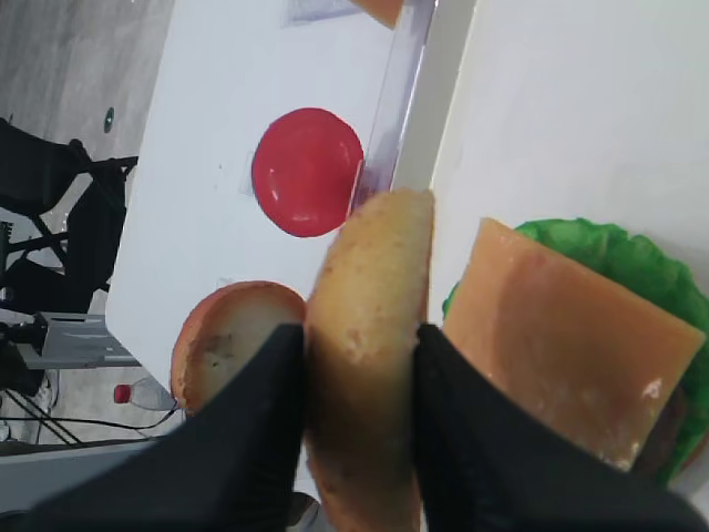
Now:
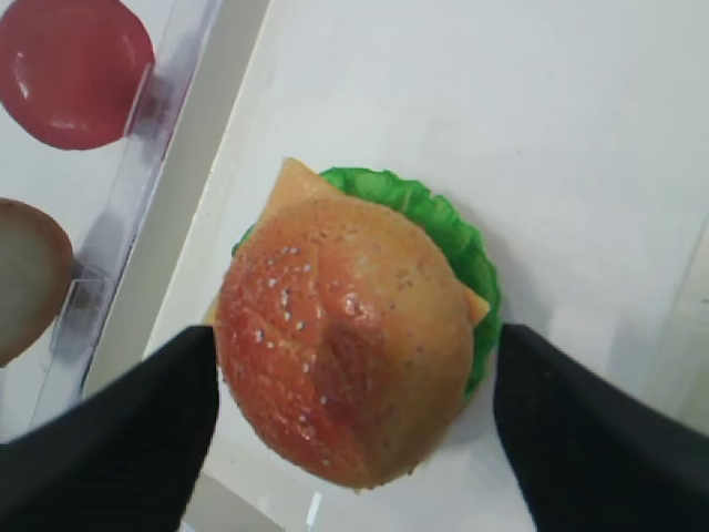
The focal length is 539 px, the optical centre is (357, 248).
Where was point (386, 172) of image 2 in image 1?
[579, 219]
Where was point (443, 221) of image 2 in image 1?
[645, 259]
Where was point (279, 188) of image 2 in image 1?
[479, 245]
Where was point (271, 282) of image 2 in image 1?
moved
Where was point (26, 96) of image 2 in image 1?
[276, 200]
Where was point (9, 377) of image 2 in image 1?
hidden
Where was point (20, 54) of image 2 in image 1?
[272, 170]
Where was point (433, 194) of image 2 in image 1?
[631, 234]
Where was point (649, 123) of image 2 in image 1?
out of view
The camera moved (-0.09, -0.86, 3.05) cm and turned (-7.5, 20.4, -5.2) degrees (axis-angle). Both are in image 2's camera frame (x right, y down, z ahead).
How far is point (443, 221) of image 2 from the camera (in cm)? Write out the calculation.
In image 1: (645, 259)
Lens distortion: small
Corrected for the turn = (645, 259) rotated by (7.5, -20.4, 5.2) degrees = (432, 205)
Disparity in y = 205 - 221 = -16 px
Pixels from centre = 205 - 248 = -43 px
Depth = (focal length * move down - pixels from centre * move ahead) / disparity = (539 * (-0.86) - (-43) * 3.05) / (-16) = (-463.54 - (-131.15)) / (-16) = -332.39 / (-16) = 20.8 cm
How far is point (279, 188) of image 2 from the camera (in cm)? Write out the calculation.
In image 1: (479, 245)
Lens distortion: small
Corrected for the turn = (479, 245) rotated by (7.5, -20.4, 5.2) degrees = (288, 176)
Disparity in y = 176 - 188 = -12 px
Pixels from centre = 176 - 248 = -72 px
Depth = (focal length * move down - pixels from centre * move ahead) / disparity = (539 * (-0.86) - (-72) * 3.05) / (-12) = (-463.54 - (-219.6)) / (-12) = -243.94 / (-12) = 20.3 cm
